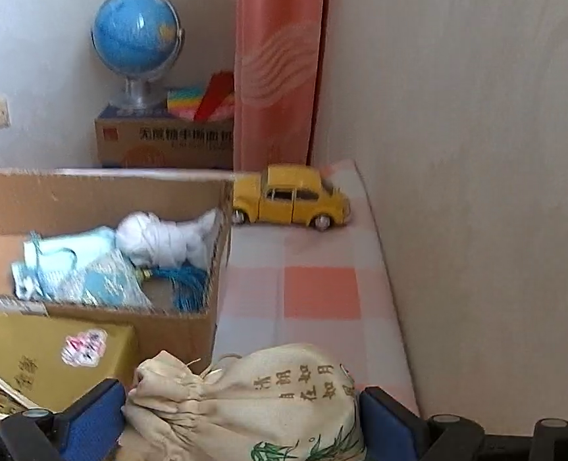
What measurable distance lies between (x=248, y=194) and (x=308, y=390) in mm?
304

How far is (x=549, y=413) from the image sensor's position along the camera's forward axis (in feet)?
0.525

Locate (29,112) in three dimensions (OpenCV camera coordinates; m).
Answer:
(-0.717, -0.356, 1.247)

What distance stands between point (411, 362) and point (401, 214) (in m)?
0.115

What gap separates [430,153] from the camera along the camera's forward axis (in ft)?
1.048

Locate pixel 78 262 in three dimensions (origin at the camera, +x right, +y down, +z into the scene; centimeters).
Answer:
(-14.0, 2.0, 31.4)

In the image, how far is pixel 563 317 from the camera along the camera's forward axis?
0.162 metres

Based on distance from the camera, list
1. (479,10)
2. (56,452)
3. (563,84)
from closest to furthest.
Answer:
1. (56,452)
2. (563,84)
3. (479,10)

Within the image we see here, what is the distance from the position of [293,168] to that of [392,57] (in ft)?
0.441

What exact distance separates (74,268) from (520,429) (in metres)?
0.282

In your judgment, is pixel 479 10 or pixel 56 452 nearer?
pixel 56 452

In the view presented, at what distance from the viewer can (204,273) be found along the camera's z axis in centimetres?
34.7

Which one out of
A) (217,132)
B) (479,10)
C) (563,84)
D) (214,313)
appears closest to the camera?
(563,84)

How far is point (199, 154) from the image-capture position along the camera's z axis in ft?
3.567

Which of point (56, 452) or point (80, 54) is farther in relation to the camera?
point (80, 54)

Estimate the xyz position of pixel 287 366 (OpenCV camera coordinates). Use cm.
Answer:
(0.1, 3.9, 13.8)

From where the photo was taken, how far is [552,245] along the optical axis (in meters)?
0.174

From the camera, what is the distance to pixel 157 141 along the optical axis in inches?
42.03

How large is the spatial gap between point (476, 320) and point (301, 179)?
22.3 cm

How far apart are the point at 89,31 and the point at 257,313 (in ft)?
3.602

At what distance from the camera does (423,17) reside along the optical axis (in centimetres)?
32.7

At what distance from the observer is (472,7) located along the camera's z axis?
24.5cm
